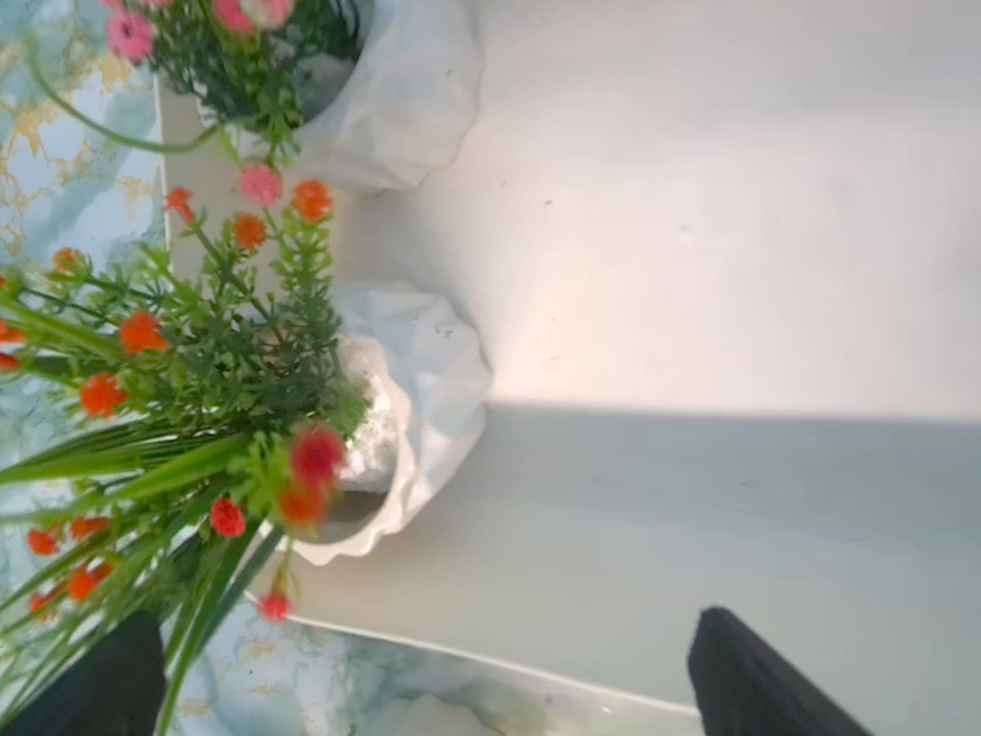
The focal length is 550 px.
Toward the pink-flowered potted gypsophila @ (x=324, y=86), the orange-flowered potted gypsophila @ (x=214, y=398) must move in the image in this vertical direction: up.
Side of the gripper the orange-flowered potted gypsophila @ (x=214, y=398) is on (as seen in the image): left
The direction the pink-flowered potted gypsophila @ (x=324, y=86) must move sideways to be horizontally centred in the image is right.
